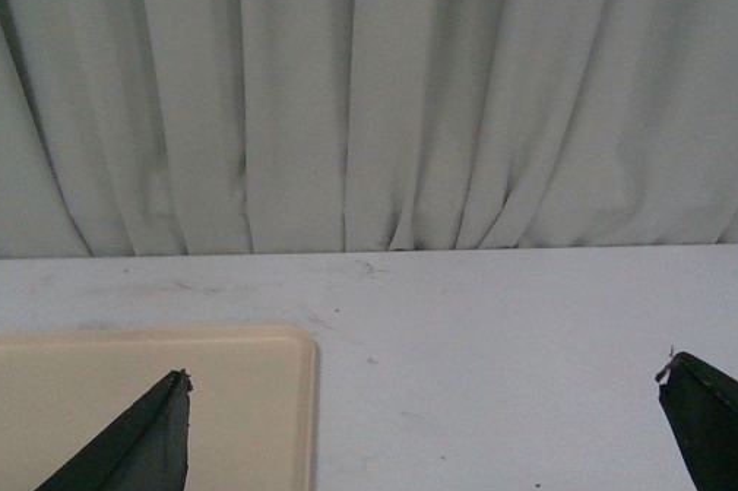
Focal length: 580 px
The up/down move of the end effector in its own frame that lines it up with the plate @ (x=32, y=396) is 26 cm down.
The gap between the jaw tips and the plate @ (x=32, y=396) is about 45 cm.
